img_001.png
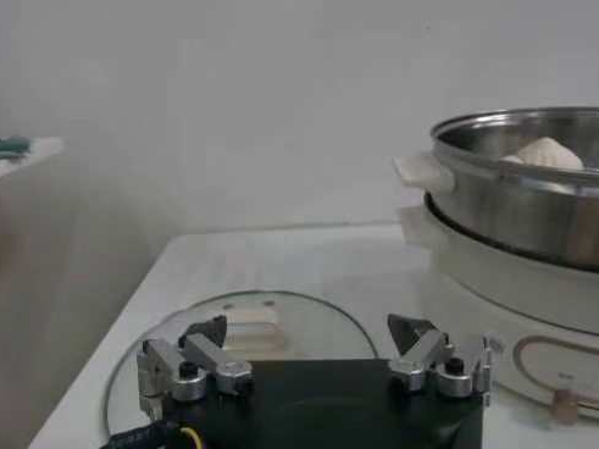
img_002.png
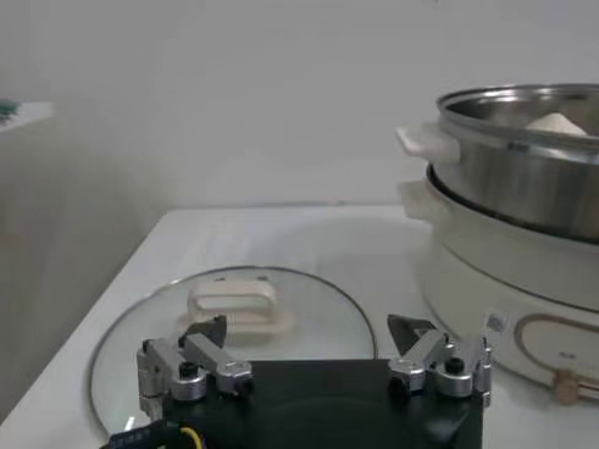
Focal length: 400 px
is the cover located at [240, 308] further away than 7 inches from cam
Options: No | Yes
Yes
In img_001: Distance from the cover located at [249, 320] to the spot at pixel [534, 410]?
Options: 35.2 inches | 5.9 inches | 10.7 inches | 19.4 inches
10.7 inches
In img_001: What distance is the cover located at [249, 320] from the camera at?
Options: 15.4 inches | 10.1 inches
15.4 inches
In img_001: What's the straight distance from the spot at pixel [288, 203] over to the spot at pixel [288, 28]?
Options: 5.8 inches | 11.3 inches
11.3 inches
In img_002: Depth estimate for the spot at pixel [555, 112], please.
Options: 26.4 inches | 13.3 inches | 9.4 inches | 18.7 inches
18.7 inches
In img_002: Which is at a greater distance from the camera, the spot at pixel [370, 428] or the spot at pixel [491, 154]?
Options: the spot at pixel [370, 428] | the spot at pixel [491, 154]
the spot at pixel [491, 154]
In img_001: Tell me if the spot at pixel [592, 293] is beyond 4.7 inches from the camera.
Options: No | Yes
Yes
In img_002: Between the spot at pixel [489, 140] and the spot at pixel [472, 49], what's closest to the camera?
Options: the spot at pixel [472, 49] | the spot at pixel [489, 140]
the spot at pixel [489, 140]
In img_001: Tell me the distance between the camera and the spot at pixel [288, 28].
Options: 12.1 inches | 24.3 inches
24.3 inches
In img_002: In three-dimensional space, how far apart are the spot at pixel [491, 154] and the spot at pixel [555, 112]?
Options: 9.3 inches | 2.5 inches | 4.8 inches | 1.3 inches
9.3 inches
